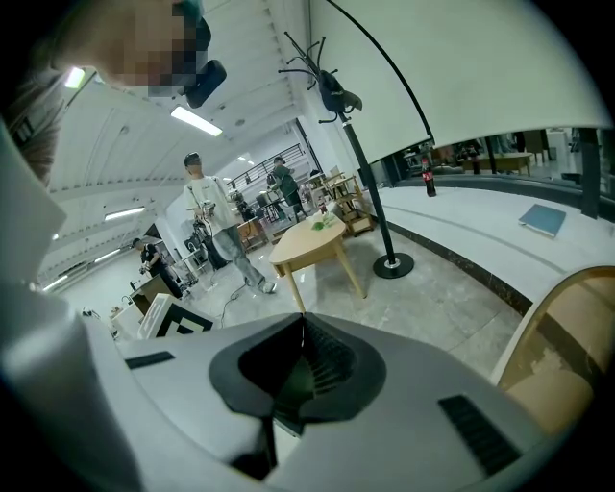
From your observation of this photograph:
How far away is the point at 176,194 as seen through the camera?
3410 mm

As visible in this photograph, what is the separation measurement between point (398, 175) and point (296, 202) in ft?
7.65

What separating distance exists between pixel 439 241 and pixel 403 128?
868mm

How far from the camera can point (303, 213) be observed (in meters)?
2.63

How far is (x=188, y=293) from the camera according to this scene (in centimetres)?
276.0

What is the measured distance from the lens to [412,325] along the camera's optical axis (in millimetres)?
532

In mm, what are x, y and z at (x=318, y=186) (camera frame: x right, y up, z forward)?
(374, 1566, 3745)

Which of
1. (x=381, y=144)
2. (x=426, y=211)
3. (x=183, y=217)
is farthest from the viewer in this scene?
(x=183, y=217)

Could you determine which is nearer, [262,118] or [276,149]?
[262,118]

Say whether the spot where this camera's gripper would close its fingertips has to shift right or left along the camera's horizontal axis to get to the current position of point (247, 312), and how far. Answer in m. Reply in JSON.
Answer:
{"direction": "left", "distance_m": 0.538}

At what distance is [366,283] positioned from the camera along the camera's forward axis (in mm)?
944

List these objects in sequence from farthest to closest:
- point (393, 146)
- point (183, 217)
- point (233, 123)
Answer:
point (183, 217) > point (233, 123) > point (393, 146)

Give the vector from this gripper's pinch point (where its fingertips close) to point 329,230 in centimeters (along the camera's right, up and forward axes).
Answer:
(15.1, 14.0, 73.7)

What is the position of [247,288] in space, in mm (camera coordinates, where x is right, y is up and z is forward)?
(-745, -572, 1776)

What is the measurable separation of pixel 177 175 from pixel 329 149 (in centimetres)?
388.7

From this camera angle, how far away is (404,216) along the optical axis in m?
1.11

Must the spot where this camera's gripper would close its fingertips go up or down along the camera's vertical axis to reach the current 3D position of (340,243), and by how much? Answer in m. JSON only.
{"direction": "up", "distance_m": 0.060}

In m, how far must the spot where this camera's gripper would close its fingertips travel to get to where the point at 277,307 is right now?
1.17

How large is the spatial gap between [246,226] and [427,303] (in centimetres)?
381.4

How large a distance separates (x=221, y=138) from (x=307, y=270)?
3636 mm

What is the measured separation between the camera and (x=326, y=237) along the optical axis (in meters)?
0.74

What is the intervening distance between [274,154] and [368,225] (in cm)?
382.2

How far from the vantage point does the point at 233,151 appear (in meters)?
3.48

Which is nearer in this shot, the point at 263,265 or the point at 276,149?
the point at 263,265

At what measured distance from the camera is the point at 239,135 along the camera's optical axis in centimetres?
298.6

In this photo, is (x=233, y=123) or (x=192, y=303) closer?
(x=192, y=303)

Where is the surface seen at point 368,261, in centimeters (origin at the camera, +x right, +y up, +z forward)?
(53.9, -14.3, 116.1)
